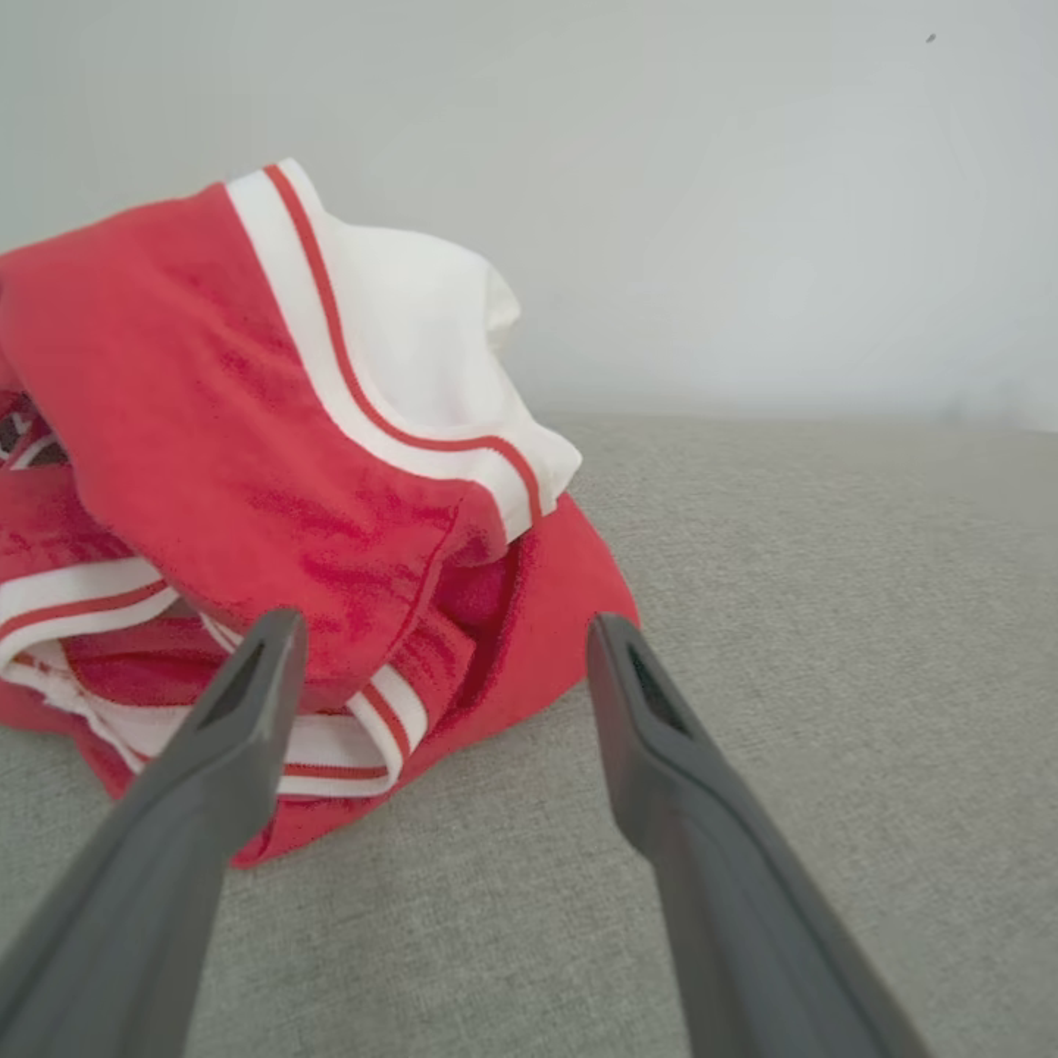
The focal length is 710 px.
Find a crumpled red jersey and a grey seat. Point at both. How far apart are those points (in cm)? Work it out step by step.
Crumpled red jersey: pixel (249, 484), depth: about 12.9 cm
Grey seat: pixel (908, 706), depth: about 23.0 cm
Offset in the image plane: about 19.8 cm
Depth offset = 23.0 - 12.9 = 10.1 cm
Total distance = sqrt(offset in the image plane^2 + depth offset^2) = sqrt(19.8^2 + 10.1^2) = 22.2 cm
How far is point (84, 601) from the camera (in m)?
0.137
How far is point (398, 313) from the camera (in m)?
0.155
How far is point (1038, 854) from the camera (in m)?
0.200
